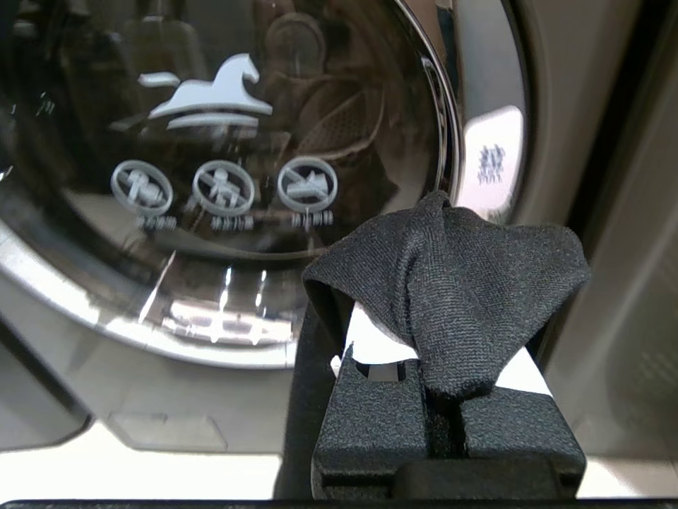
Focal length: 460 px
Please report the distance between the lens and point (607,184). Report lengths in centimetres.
Depth: 42.4 centimetres.
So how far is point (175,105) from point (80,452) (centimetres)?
It's about 72.3 centimetres.
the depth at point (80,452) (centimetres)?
Around 83.4 centimetres.
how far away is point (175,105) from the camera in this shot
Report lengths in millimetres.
Depth: 374 millimetres.
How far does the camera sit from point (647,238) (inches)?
Point (647,238) sits about 16.5 inches away.
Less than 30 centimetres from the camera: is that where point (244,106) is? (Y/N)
N.
